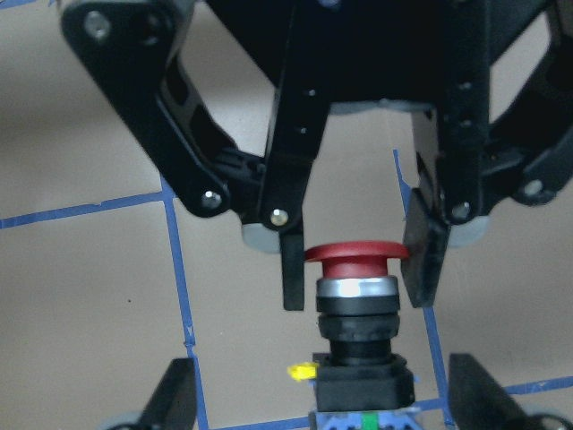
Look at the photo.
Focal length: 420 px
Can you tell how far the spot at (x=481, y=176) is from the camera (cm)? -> 11.0 cm
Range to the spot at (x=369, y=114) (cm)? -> 42.0 cm
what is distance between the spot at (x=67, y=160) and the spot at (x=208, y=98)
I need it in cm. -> 16.3 cm
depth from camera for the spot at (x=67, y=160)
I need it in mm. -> 439 mm
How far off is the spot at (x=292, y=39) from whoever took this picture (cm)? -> 8.5 cm
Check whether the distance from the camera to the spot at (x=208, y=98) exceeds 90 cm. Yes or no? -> No
